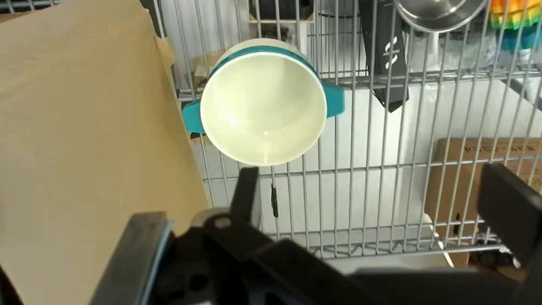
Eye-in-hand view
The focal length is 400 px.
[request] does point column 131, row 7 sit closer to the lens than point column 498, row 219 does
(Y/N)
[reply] N.
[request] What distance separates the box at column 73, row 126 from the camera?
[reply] About 338 millimeters.
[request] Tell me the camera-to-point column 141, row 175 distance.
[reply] About 419 millimeters.
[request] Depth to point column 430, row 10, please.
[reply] About 391 millimeters.
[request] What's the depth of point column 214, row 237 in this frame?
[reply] About 110 millimeters.
